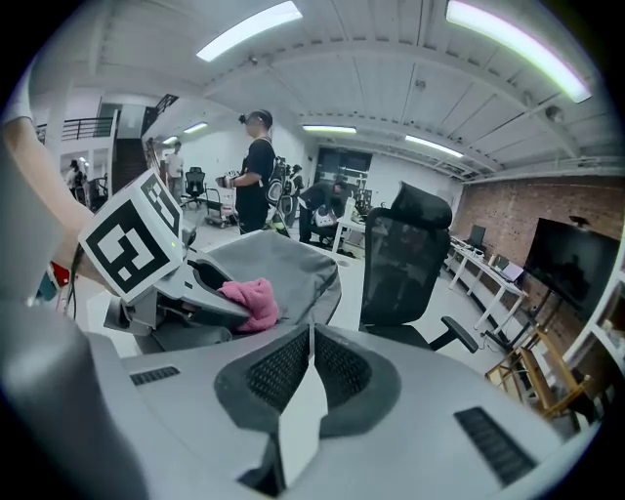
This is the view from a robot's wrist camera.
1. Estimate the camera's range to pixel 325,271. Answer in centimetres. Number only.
37.4
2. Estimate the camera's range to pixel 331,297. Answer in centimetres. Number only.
32.8
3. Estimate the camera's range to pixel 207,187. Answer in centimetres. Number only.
355.3
